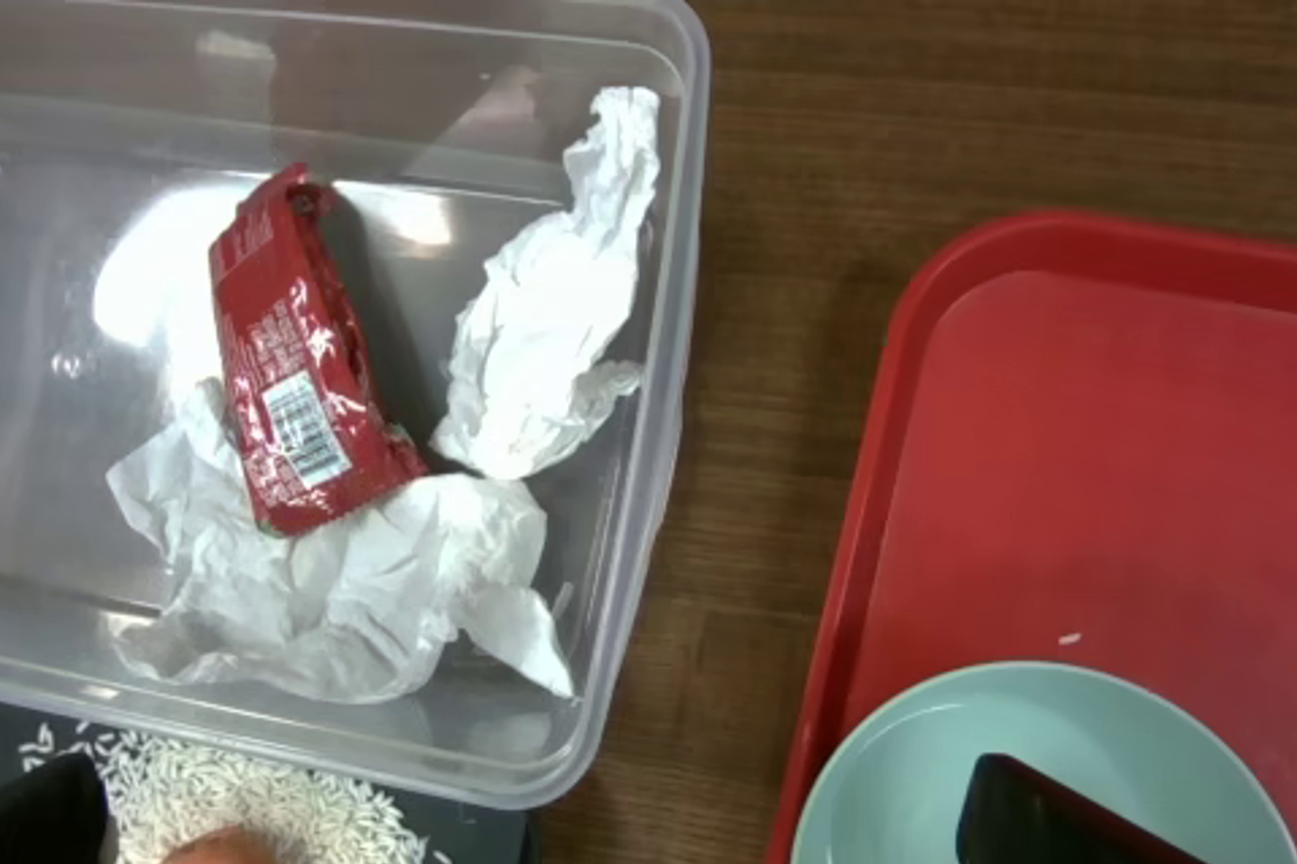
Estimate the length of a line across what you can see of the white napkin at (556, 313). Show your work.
Real size ≈ 10.8 cm
Edge pixels: (521, 474), (605, 90)
Apparent size = sqrt((605 - 521)^2 + (474 - 90)^2) = 393 px
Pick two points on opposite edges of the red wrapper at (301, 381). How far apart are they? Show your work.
Real size ≈ 10.5 cm
Edge pixels: (243, 205), (346, 513)
Apparent size = sqrt((346 - 243)^2 + (513 - 205)^2) = 325 px
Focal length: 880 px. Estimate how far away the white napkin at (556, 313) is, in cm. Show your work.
Depth = focal length * real size / apparent size = 880 * 10.8 / 393 = 24.2 cm
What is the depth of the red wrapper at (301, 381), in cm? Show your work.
Depth = focal length * real size / apparent size = 880 * 10.5 / 325 = 28.4 cm
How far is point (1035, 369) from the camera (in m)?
0.272
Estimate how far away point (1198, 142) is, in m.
0.276
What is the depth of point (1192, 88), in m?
0.278
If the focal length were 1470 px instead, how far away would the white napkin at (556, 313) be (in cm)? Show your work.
Depth = focal length * real size / apparent size = 1470 * 10.8 / 393 = 40.4 cm
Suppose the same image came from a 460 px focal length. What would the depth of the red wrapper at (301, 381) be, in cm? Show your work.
Depth = focal length * real size / apparent size = 460 * 10.5 / 325 = 14.9 cm
